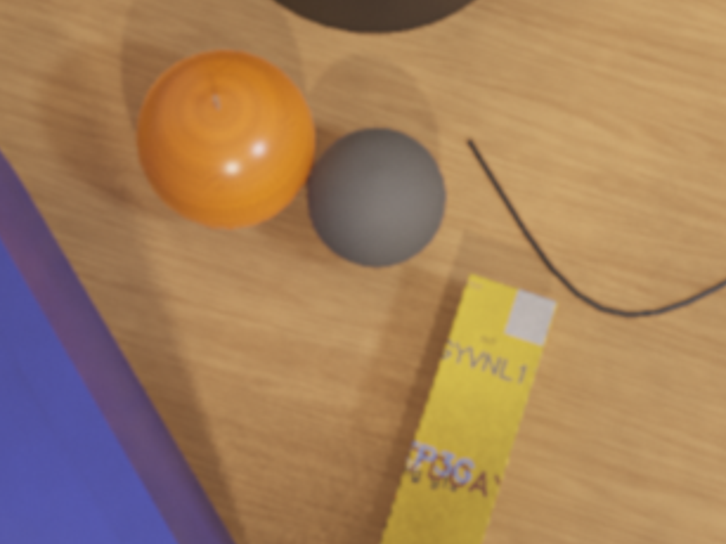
Quick one: depth of the box at (x=438, y=521)?
(A) 57.0 centimeters (B) 32.1 centimeters

(A) 57.0 centimeters

Next: point (x=412, y=46) or the ball at (x=377, y=197), which is closer to the camera?
(A) point (x=412, y=46) (B) the ball at (x=377, y=197)

(B) the ball at (x=377, y=197)

Is point (x=230, y=36) nearer to the camera than point (x=462, y=405), or the other way round?
(A) point (x=230, y=36) (B) point (x=462, y=405)

(B) point (x=462, y=405)

